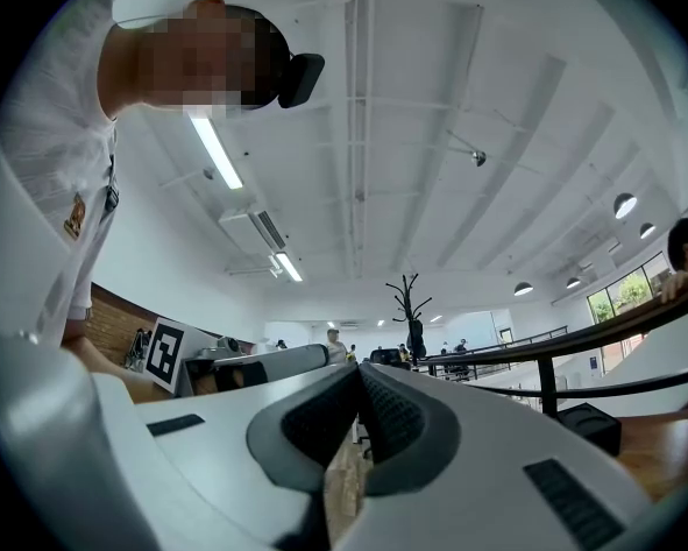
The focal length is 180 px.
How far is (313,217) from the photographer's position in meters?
3.712

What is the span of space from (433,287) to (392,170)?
164.06 inches

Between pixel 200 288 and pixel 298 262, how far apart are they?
2.629m

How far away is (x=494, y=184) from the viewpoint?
2.763 meters

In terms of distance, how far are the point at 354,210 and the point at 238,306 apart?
416.8 centimetres

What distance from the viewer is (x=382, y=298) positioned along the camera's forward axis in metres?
5.688

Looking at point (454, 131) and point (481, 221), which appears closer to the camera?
point (454, 131)

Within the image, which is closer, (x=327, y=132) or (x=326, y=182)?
(x=327, y=132)

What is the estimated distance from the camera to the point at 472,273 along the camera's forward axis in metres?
5.447

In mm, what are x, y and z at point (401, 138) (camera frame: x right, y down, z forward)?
(881, -2197, 2288)

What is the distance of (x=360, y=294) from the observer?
581.6cm

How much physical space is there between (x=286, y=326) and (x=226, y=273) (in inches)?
114.72

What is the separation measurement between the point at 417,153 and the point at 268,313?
6.245 m

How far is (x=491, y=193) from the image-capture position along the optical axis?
9.625ft

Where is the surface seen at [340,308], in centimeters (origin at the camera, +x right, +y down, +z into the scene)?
(-12.0, 107.9, 575.0)

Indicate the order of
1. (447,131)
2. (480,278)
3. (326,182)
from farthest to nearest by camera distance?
(480,278)
(326,182)
(447,131)

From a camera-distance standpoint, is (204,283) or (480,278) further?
(480,278)

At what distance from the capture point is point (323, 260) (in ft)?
16.796

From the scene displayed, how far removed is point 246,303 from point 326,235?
128.76 inches

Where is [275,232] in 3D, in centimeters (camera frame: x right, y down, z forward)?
(-125.4, -77.9, 306.1)

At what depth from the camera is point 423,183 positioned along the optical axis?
2992 millimetres

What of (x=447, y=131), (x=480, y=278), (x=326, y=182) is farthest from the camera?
(x=480, y=278)

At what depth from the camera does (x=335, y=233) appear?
13.689ft
